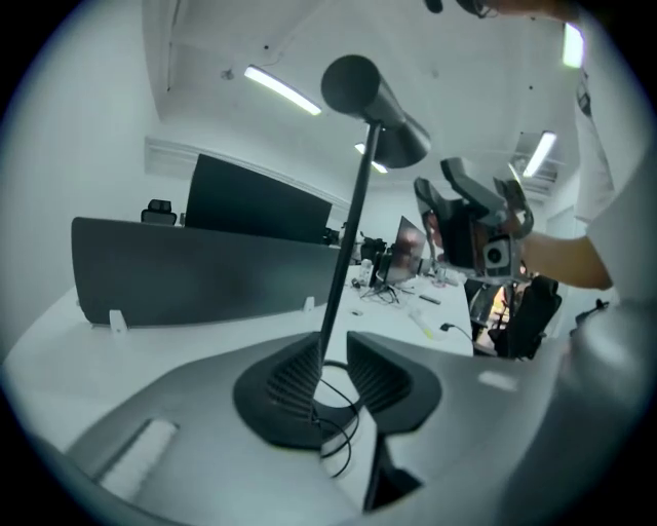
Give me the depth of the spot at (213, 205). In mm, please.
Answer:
The camera is 417 mm from the spot at (213, 205).
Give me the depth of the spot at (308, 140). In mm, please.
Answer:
The camera is 3132 mm from the spot at (308, 140).
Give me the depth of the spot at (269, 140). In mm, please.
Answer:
The camera is 2632 mm from the spot at (269, 140).
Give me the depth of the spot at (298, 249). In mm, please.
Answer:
The camera is 498 mm from the spot at (298, 249).
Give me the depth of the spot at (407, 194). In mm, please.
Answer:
The camera is 3795 mm from the spot at (407, 194).
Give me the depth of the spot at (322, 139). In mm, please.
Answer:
The camera is 3142 mm from the spot at (322, 139).
